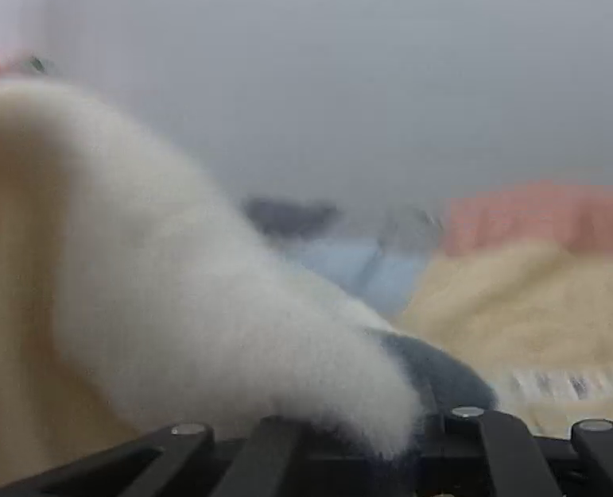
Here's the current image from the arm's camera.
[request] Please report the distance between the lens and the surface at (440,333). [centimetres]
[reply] 48.3 centimetres
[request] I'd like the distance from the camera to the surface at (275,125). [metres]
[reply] 1.760 metres
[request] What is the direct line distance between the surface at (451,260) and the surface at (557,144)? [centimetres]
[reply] 110.1 centimetres
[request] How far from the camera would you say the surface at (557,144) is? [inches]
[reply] 59.6 inches
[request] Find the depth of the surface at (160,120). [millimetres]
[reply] 1888 millimetres
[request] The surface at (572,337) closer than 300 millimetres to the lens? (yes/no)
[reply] no
